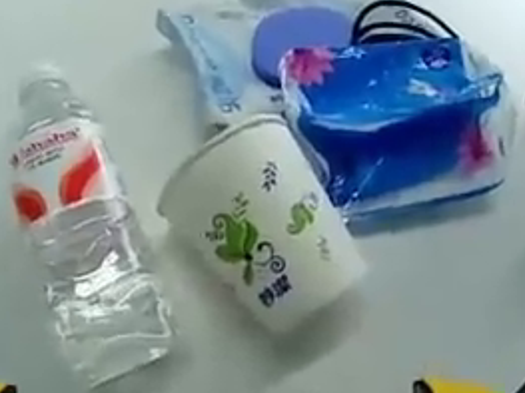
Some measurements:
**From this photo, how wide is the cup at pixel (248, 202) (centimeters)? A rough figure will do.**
8 cm

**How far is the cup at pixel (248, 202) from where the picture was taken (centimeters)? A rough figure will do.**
17 cm

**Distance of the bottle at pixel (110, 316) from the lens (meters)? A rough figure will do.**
0.17 m

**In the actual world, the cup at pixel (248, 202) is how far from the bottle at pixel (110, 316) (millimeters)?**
76 mm

